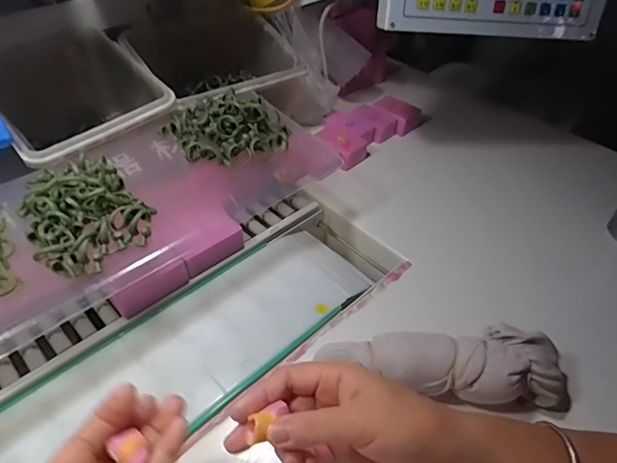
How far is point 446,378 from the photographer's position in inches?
14.17

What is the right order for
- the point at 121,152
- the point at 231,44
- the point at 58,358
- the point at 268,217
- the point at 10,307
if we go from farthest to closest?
the point at 231,44 > the point at 268,217 > the point at 121,152 > the point at 58,358 > the point at 10,307

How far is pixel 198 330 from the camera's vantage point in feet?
1.39

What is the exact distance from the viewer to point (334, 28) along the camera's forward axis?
65.8 centimetres

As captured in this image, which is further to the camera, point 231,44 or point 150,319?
point 231,44

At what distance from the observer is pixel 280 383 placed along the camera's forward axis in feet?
1.00

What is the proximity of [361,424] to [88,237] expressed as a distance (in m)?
0.25

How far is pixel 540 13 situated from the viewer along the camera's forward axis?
476 millimetres

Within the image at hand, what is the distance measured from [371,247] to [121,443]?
35.3cm

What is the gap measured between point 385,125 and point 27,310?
1.683 feet

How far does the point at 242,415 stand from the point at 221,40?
1.737 ft

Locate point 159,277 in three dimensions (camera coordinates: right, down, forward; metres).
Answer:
(-0.149, 0.046, 0.448)

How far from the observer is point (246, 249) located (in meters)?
0.51

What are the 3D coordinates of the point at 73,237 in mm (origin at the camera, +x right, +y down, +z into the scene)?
(-185, 5, 358)

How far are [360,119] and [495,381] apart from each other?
1.411ft

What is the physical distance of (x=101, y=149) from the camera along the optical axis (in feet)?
1.48

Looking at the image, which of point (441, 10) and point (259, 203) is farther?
point (259, 203)

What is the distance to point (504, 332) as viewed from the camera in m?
0.38

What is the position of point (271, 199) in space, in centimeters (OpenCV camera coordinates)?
(-4.8, -4.0, 57.3)

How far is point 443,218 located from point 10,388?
58.1 centimetres

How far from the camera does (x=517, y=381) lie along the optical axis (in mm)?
359

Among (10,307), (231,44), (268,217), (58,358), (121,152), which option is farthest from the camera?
(231,44)
